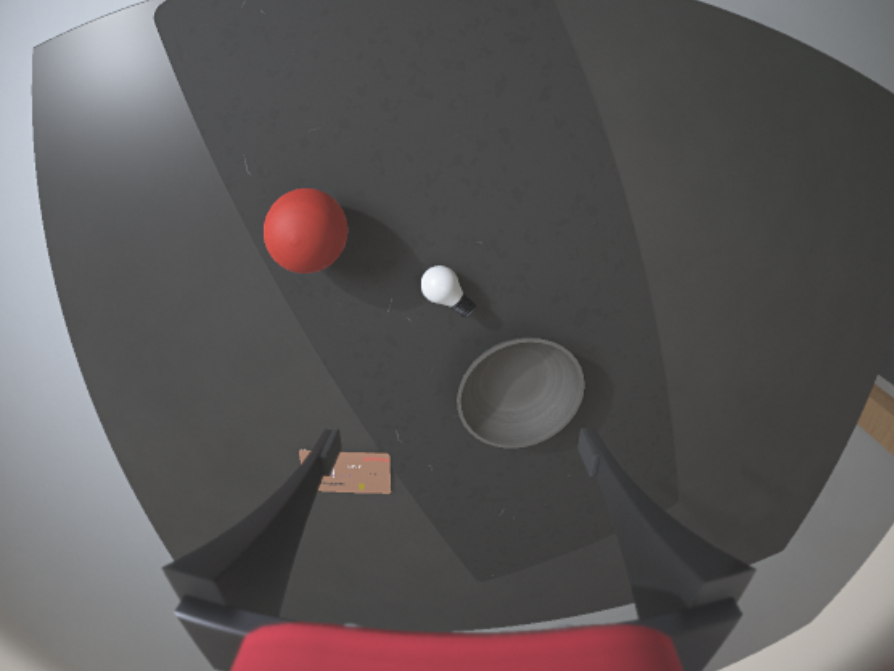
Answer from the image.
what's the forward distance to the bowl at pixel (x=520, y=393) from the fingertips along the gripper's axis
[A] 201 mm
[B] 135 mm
[A] 201 mm

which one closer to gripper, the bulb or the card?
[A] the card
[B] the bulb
[B] the bulb

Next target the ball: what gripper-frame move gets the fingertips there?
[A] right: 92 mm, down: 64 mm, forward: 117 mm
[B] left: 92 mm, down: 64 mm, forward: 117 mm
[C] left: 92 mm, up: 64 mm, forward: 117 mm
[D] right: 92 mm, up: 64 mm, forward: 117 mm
[C] left: 92 mm, up: 64 mm, forward: 117 mm

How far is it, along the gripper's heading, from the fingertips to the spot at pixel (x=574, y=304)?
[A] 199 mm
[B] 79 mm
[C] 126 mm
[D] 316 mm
[A] 199 mm

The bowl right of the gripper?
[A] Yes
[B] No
[A] Yes

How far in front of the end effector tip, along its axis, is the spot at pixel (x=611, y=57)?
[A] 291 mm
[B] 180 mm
[B] 180 mm

